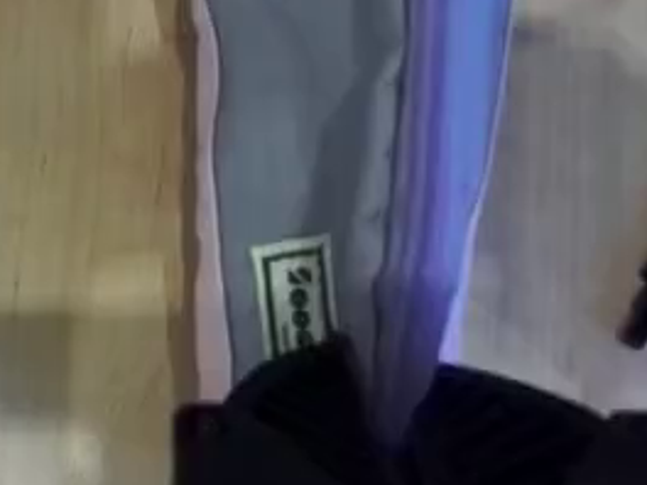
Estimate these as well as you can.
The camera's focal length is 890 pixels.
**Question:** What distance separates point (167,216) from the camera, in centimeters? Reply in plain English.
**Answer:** Measured from the camera, point (167,216) is 27.0cm away.

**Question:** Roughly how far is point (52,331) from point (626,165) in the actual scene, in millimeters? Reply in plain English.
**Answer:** A straight line from point (52,331) to point (626,165) would be 193mm long.

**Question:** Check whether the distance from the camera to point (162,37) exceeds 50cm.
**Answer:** no

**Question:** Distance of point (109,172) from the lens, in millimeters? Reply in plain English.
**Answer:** In this image, the depth of point (109,172) is roughly 269mm.

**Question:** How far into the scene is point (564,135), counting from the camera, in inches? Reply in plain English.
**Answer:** In this image, the depth of point (564,135) is roughly 12.4in.

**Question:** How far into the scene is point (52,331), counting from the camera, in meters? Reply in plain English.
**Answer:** From the viewpoint of this photo, point (52,331) is 0.251m away.

